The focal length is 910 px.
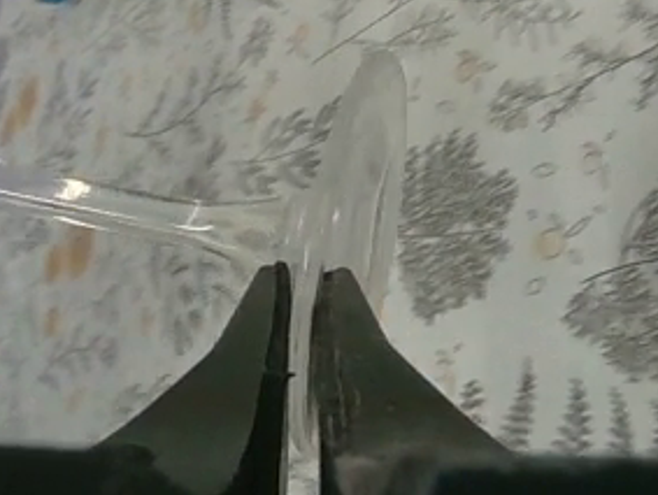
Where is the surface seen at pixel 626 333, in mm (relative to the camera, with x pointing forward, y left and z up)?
(244, -79, -22)

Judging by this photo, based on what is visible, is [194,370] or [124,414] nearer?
[194,370]

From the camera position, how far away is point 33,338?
0.585 meters

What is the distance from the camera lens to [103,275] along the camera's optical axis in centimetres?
51.6

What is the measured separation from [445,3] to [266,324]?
0.746 ft

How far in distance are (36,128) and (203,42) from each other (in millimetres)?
236

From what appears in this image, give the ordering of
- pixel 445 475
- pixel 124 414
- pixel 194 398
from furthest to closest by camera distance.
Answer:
pixel 124 414, pixel 194 398, pixel 445 475

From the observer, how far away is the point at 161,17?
19.96 inches

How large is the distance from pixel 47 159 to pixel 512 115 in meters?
0.417

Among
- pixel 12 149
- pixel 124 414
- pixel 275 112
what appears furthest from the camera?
pixel 12 149

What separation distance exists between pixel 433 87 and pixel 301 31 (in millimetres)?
96

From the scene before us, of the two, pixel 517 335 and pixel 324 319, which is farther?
pixel 517 335

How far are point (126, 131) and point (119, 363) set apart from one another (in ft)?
0.439

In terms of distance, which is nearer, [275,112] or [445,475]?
[445,475]

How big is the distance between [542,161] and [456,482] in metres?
0.249

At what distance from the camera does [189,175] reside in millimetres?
452

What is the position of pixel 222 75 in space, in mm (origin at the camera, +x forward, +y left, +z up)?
(441, 53, 85)

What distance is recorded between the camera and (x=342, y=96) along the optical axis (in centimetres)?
34.5

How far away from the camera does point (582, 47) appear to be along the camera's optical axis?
0.879ft

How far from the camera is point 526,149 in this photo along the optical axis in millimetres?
280

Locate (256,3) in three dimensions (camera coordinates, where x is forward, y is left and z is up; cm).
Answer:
(42.4, 3.4, 11.6)

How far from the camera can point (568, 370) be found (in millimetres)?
257

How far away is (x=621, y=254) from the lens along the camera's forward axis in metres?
0.249
